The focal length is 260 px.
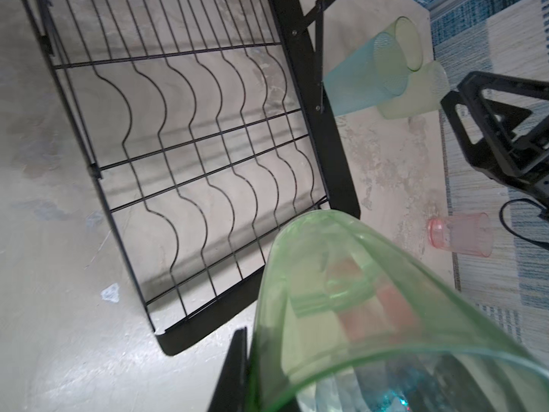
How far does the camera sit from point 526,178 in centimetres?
22.0

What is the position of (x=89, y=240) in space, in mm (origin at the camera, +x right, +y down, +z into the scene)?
(-179, 31, 233)

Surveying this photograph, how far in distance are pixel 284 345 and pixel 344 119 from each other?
0.442m

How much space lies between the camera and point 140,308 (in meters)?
0.256

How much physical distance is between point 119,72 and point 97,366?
271 millimetres

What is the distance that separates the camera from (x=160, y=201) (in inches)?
10.28

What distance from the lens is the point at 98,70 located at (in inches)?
9.27

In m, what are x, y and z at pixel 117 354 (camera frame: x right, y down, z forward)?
(-0.156, 0.137, 0.243)

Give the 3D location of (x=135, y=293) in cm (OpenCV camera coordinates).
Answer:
(-14.4, 8.5, 25.4)

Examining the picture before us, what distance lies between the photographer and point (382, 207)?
0.511 metres

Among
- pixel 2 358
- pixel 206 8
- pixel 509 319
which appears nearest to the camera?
pixel 2 358

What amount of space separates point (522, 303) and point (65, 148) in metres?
0.864

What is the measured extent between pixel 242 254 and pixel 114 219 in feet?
0.468

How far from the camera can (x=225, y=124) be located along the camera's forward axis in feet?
0.972

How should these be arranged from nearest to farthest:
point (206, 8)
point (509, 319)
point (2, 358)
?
point (2, 358) < point (206, 8) < point (509, 319)

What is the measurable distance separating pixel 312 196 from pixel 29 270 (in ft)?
1.071

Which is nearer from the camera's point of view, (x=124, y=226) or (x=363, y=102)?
(x=124, y=226)

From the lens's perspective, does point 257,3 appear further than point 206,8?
Yes

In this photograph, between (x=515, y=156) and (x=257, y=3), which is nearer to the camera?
(x=515, y=156)

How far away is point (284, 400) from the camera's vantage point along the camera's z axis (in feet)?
0.208

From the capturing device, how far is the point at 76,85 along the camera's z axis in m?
0.228

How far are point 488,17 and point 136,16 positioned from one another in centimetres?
78.1

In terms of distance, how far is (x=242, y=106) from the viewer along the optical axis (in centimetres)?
31.3
